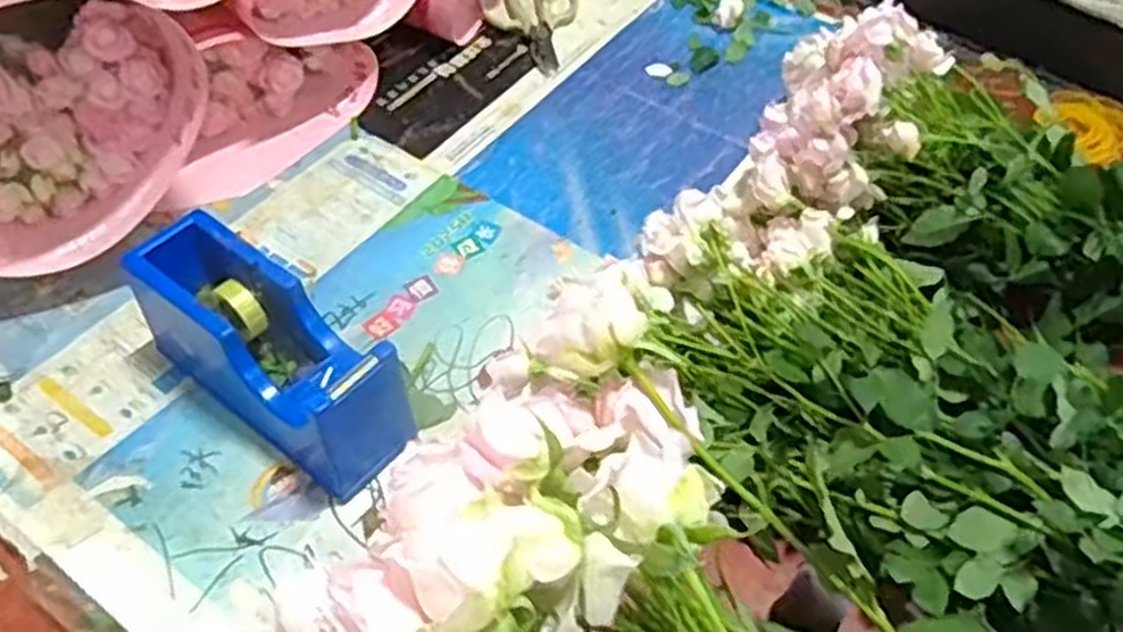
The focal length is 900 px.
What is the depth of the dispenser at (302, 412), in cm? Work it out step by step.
Edge pixels: (147, 240), (400, 453)
Real size ≈ 22.8 cm
Apparent size = sqrt((400 - 147)^2 + (453 - 240)^2) = 331 px
Depth = focal length * real size / apparent size = 900 * 22.8 / 331 = 62.0 cm
